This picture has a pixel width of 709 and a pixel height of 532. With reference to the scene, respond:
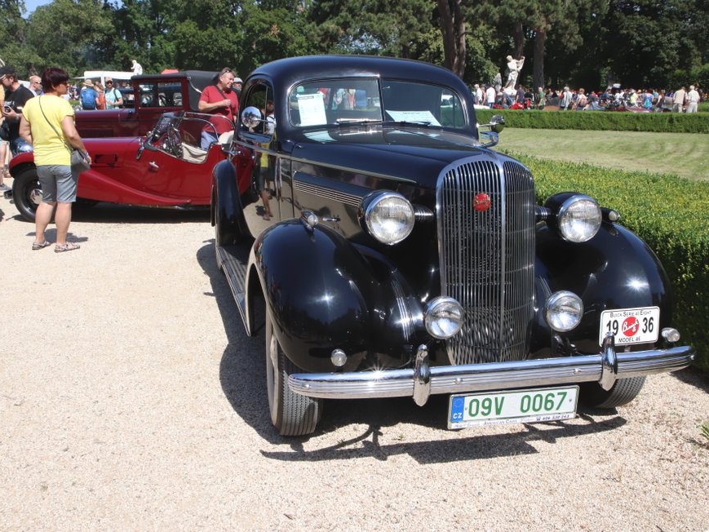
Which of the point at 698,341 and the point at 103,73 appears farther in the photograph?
the point at 103,73

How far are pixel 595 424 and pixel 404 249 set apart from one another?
153 cm

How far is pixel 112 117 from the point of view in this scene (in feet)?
39.5

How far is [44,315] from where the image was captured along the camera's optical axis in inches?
218

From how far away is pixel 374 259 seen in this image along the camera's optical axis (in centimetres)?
353

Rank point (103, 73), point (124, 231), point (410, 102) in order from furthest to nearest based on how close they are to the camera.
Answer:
1. point (103, 73)
2. point (124, 231)
3. point (410, 102)

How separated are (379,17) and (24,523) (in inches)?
1227

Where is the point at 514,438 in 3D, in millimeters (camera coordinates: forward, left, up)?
(3655, -880, -949)

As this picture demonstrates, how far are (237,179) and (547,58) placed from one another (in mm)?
55518

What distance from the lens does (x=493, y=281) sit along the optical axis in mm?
3303

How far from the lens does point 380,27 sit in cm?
3097

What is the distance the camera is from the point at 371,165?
3732mm

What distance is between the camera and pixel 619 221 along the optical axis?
16.4 feet

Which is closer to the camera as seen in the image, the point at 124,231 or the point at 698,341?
the point at 698,341

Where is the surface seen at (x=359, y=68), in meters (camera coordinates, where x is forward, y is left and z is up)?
(4.75, -0.03, 1.41)

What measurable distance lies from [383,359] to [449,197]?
86 centimetres

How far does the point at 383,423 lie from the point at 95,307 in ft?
10.3

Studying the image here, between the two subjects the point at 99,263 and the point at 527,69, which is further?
the point at 527,69

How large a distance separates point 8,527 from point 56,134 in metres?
5.13

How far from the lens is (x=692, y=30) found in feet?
162

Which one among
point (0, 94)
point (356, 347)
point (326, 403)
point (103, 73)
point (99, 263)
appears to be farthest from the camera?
point (103, 73)

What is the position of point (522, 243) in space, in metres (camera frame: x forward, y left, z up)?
(3.39, -0.86, 0.11)

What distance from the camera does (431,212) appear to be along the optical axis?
3.34 m
